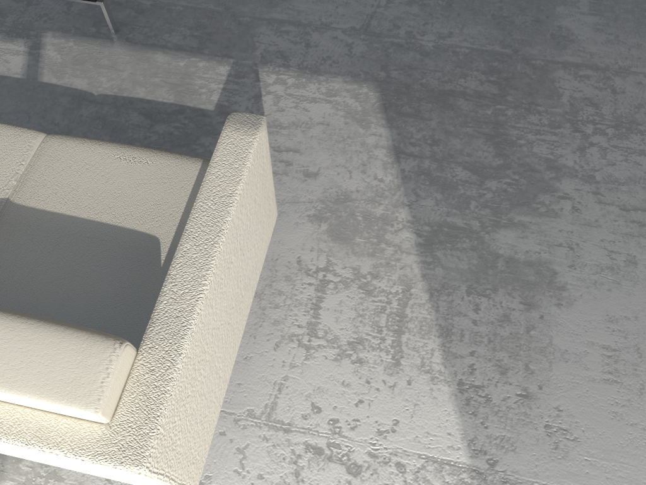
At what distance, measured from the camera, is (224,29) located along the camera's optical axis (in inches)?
90.4

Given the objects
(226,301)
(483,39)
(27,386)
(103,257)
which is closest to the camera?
(27,386)

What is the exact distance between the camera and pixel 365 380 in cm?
159

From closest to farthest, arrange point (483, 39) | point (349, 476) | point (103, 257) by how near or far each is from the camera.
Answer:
1. point (103, 257)
2. point (349, 476)
3. point (483, 39)

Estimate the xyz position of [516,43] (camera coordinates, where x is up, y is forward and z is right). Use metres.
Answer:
(0.81, 2.27, 0.78)

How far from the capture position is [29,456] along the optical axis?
3.74 ft

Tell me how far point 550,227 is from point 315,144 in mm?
847

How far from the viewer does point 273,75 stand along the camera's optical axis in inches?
85.5

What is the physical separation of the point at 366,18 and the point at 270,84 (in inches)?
21.2

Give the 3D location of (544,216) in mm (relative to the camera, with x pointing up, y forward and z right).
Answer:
(87, 1865, 739)

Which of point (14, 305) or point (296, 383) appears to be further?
point (296, 383)

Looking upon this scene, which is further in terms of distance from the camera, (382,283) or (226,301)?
(382,283)

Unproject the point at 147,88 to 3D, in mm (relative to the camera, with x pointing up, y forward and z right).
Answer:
(587, 2136, -668)

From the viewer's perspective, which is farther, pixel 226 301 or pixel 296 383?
pixel 296 383

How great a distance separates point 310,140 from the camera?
6.62 ft

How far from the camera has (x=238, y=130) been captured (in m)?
1.28

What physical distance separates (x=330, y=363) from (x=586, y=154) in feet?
3.91

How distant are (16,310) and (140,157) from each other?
490 millimetres

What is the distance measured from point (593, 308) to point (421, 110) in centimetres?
91

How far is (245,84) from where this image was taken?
7.05ft

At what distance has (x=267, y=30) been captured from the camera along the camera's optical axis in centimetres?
230

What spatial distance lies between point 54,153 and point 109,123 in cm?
58

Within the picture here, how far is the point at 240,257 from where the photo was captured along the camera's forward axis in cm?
130
